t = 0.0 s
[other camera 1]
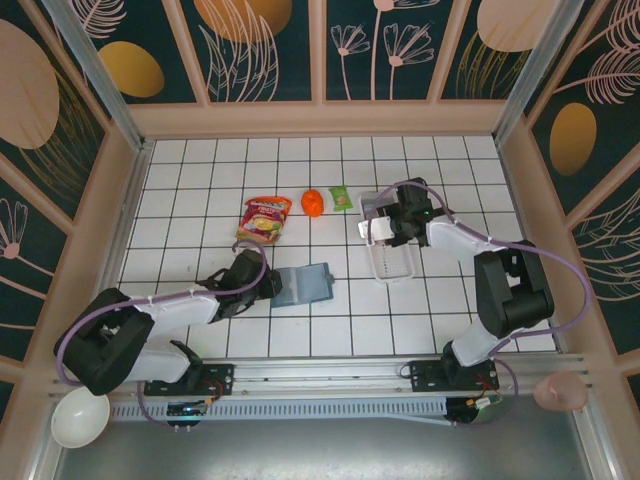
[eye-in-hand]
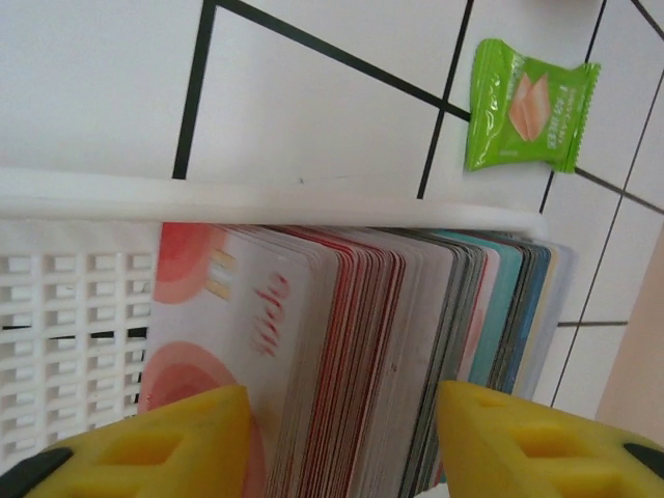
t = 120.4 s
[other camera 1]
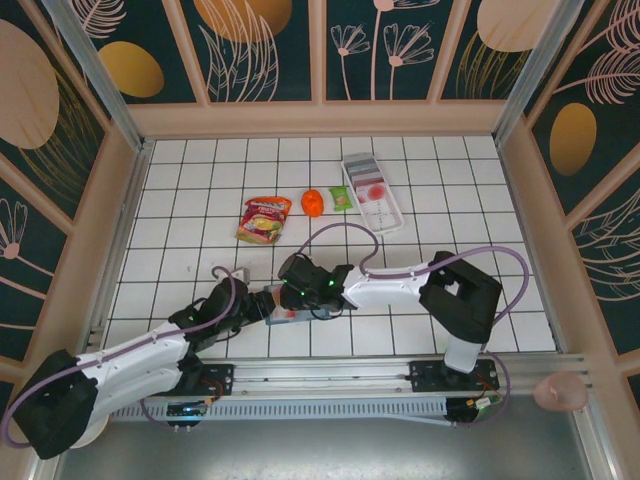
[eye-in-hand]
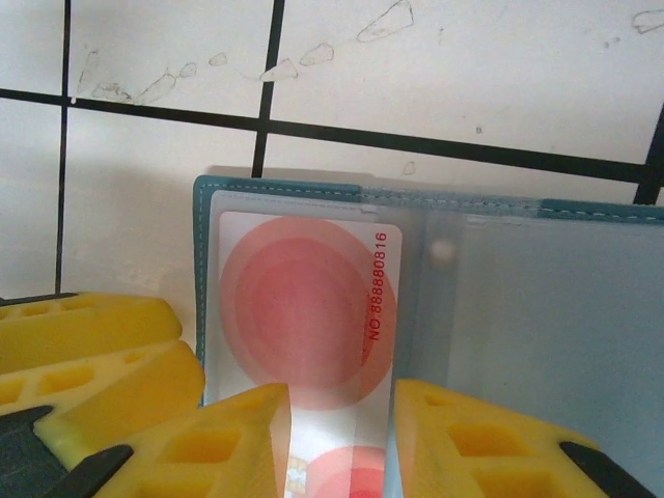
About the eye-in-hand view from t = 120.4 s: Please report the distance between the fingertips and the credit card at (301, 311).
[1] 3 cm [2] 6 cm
1
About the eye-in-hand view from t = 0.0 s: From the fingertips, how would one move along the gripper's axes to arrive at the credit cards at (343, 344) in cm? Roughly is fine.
0 cm to the right, 1 cm up, 1 cm forward
